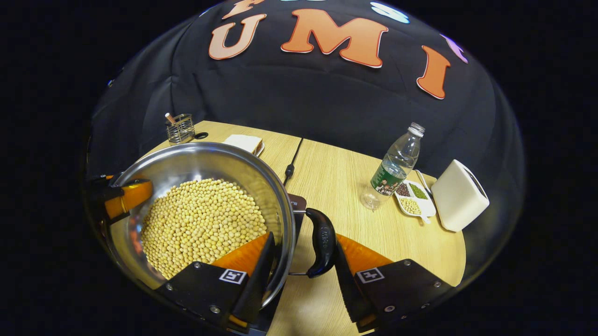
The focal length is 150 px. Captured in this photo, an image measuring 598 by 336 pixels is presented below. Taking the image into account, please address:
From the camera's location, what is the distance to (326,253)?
0.113 metres

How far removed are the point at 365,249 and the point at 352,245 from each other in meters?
0.013

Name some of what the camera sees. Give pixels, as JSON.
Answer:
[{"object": "wooden table", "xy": [336, 172]}, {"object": "dark induction cooktop", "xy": [297, 203]}]

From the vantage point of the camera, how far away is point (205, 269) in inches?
2.69

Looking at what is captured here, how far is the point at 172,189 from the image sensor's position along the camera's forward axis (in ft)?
0.689

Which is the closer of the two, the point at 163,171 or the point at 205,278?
the point at 205,278

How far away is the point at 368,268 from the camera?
78 mm

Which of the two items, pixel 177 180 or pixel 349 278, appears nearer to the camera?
pixel 349 278

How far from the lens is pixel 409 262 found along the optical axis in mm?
65

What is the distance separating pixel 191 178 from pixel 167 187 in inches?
2.20

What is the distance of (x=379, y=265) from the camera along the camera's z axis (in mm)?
79

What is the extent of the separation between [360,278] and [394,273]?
22mm

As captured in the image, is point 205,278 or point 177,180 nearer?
point 205,278

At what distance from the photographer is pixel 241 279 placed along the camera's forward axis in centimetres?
6.6

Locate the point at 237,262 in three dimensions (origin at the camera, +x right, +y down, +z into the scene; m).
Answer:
(-0.042, 0.066, 0.093)

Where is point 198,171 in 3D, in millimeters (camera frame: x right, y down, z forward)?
(-169, -23, 233)

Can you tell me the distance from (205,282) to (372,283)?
0.092 m

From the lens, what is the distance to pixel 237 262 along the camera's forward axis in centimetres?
9.2
